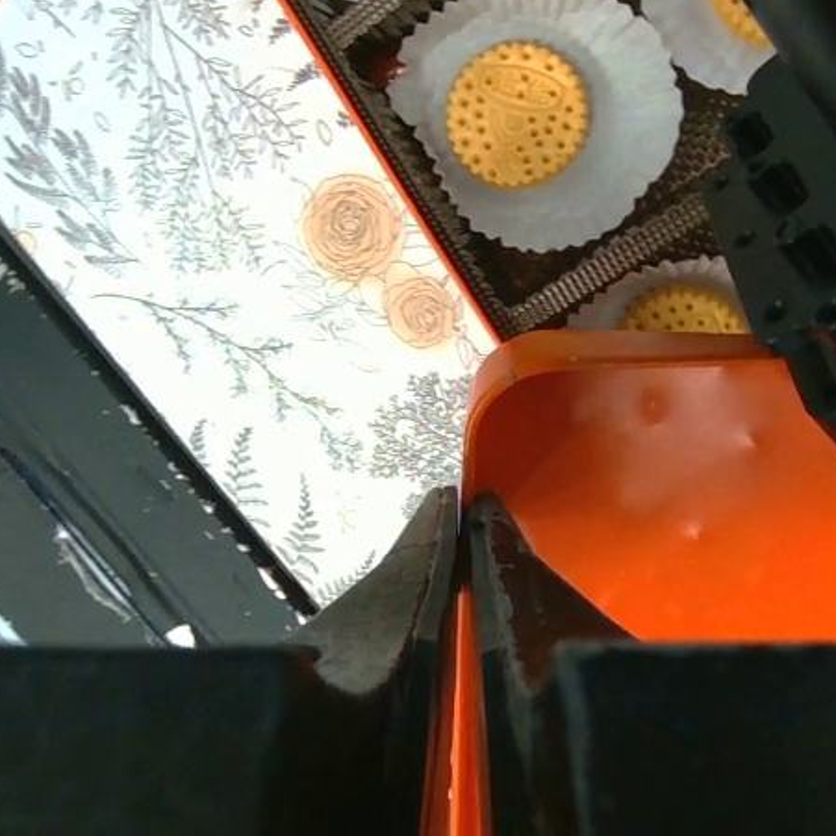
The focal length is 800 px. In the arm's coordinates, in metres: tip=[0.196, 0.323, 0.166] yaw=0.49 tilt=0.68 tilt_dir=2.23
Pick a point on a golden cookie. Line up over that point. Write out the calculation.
Golden cookie: pixel (518, 95)
Where the gripper would land: (530, 363)
Error right in the picture ≈ -0.002 m
Error up in the picture ≈ 0.093 m
Picture right, in the arm's axes = (cos(yaw), sin(yaw)) = (cos(0.49), sin(0.49)) = (0.882, 0.471)
Picture up, in the arm's axes = (-sin(yaw), cos(yaw)) = (-0.471, 0.882)
Move = error right · picture right + error up · picture up = -0.002 · (0.882, 0.471) + 0.093 · (-0.471, 0.882) = (-0.046, 0.081) m
Target = tip + move = (0.196, 0.323) + (-0.046, 0.081) = (0.150, 0.404) m
Distance to move = √((-0.046)² + 0.081²) = 0.093 m
Lined up before moving (within 0.02 m)? 0.093 ≥ 0.02, so no
